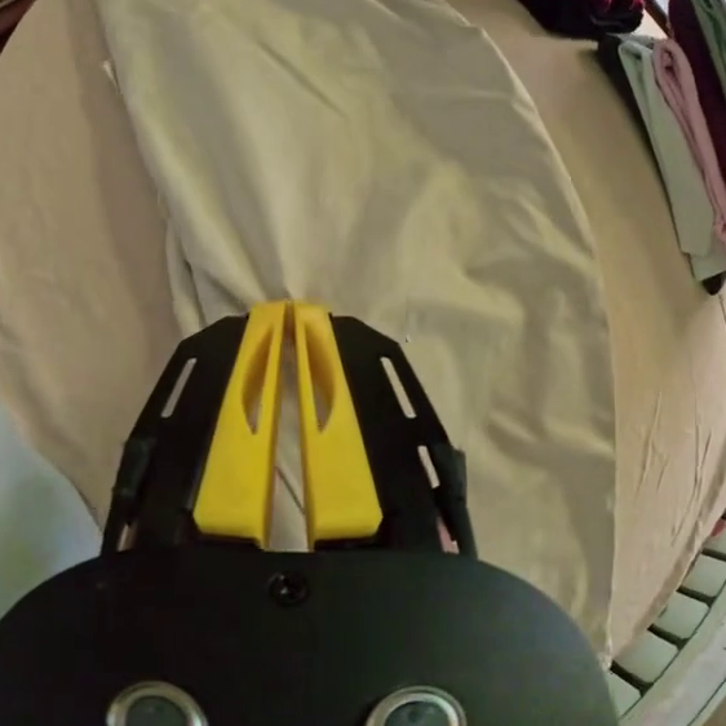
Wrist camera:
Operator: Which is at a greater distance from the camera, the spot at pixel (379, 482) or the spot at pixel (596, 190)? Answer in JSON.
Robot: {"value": "spot at pixel (596, 190)"}
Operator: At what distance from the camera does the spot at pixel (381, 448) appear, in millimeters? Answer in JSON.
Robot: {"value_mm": 78}
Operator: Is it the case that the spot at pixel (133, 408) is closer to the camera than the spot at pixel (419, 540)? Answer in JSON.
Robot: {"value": false}
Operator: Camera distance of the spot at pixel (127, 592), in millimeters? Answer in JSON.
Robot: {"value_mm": 42}
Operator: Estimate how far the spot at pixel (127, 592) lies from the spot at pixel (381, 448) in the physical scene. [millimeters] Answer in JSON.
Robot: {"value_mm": 55}
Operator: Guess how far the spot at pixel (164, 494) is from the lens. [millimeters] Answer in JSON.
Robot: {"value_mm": 61}
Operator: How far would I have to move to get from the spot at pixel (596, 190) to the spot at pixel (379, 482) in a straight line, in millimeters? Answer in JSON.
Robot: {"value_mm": 365}
